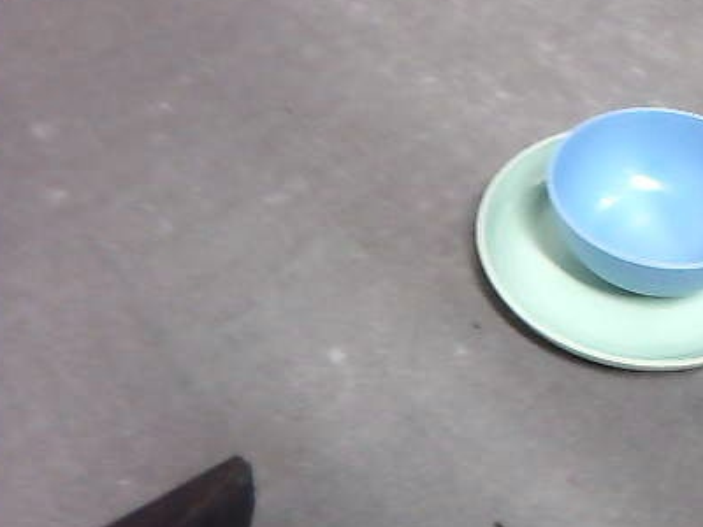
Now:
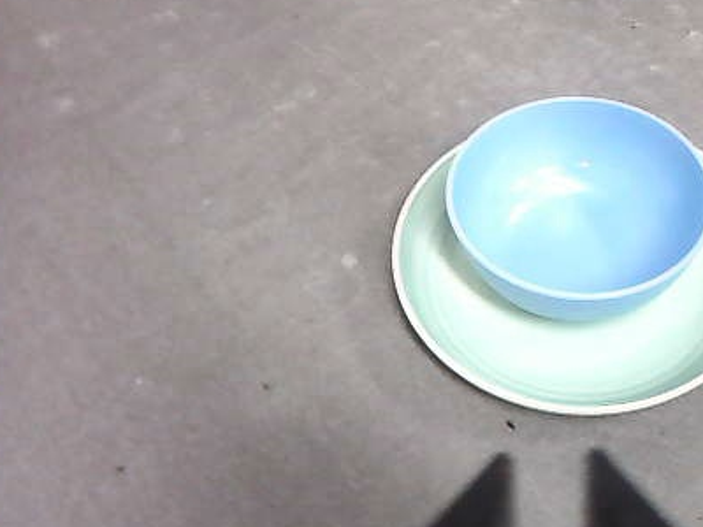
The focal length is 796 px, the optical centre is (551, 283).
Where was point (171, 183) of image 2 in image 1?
[160, 276]
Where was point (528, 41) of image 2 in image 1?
[515, 134]
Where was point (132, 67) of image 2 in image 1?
[125, 159]
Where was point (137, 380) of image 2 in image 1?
[120, 481]
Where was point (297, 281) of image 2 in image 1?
[285, 377]
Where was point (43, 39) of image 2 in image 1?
[37, 130]
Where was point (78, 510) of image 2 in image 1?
out of view
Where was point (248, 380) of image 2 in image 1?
hidden
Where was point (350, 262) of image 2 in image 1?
[337, 357]
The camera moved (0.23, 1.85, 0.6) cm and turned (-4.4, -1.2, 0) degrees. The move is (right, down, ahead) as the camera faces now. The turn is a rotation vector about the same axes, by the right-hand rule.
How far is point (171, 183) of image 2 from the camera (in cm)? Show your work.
Match in image 1: (160, 276)
Lens distortion: small
Without the rotation = (160, 276) rotated by (4.4, 1.2, 0) degrees = (179, 215)
Disparity in y = 215 - 183 = 32 px
Pixels from centre = 215 - 283 = -68 px
Depth = (focal length × move down - pixels from centre × move ahead) / disparity = (796 × 1.85 - (-68) × 0.6) / 32 = (1472.6 - (-40.8)) / 32 = 1513.4 / 32 = 47.3 cm
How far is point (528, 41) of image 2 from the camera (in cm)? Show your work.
Match in image 1: (515, 134)
Lens distortion: small
Without the rotation = (515, 134) rotated by (4.4, 1.2, 0) degrees = (531, 70)
Disparity in y = 70 - 41 = 29 px
Pixels from centre = 70 - 283 = -213 px
Depth = (focal length × move down - pixels from centre × move ahead) / disparity = (796 × 1.85 - (-213) × 0.6) / 29 = (1472.6 - (-127.8)) / 29 = 1600.4 / 29 = 55.2 cm
